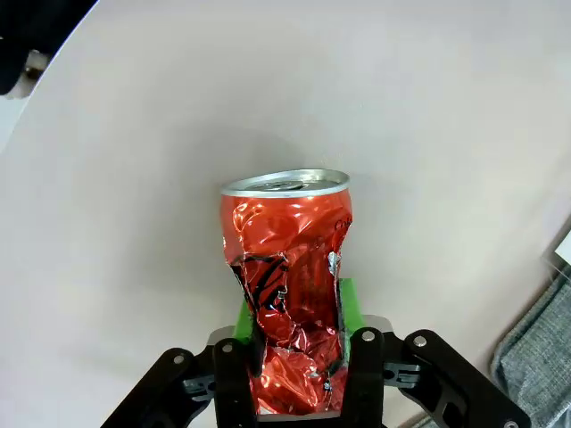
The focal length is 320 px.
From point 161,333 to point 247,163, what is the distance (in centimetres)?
11.2

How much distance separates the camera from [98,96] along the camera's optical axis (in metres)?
0.136

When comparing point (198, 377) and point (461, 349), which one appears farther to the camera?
point (461, 349)

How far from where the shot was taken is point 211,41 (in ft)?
0.439

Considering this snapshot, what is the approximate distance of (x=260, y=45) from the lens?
13.6 centimetres

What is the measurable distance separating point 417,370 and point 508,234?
5.15 inches

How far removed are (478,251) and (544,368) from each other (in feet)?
0.338

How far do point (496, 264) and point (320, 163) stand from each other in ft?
0.444

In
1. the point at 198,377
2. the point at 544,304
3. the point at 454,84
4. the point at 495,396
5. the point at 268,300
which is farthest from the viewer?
the point at 544,304

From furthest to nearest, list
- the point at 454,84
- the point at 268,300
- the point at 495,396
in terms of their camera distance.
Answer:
the point at 454,84 → the point at 268,300 → the point at 495,396

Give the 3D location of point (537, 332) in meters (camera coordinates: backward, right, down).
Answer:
(-0.172, 0.181, 0.081)

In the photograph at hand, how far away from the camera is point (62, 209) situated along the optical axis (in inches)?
5.88

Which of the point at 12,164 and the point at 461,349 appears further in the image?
the point at 461,349

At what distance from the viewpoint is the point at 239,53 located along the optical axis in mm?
136

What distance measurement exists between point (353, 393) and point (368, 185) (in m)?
0.103

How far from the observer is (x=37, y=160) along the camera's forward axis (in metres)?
0.141

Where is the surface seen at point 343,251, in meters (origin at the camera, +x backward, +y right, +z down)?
(-0.167, 0.030, 0.017)

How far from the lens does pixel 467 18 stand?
5.34 inches

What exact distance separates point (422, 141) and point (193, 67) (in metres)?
0.119

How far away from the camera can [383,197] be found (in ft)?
0.527

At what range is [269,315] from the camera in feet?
0.419

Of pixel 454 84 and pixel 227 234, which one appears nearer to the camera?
pixel 227 234

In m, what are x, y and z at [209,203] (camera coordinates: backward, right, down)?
(-0.155, -0.038, -0.007)
